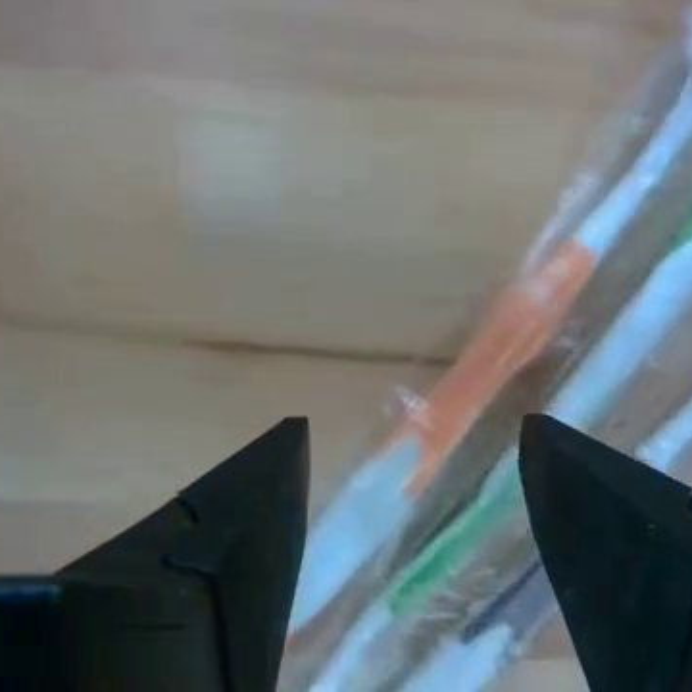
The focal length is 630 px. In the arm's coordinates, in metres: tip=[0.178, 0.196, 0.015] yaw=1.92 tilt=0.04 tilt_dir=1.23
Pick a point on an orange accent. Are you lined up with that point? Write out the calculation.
Orange accent: at (516, 333)
Spot straight below the gripper: (413, 382)
Error right in the image ≈ 0.022 m
Error up in the image ≈ 0.010 m
Image right, in the arm's axes = (cos(yaw), sin(yaw)) = (cos(1.92), sin(1.92)) = (-0.342, 0.940)
Image up, in the arm's axes = (-sin(yaw), cos(yaw)) = (-0.940, -0.342)
Move = error right * image right + error up * image up = 0.022 * (-0.342, 0.940) + 0.010 * (-0.940, -0.342) = (-0.017, 0.017) m
Goal = tip + move = (0.178, 0.196) + (-0.017, 0.017) = (0.161, 0.213) m
Distance to move = sqrt((-0.017)^2 + 0.017^2) = 0.024 m
Lined up (within 0.02 m)? 0.024 >= 0.02, so no
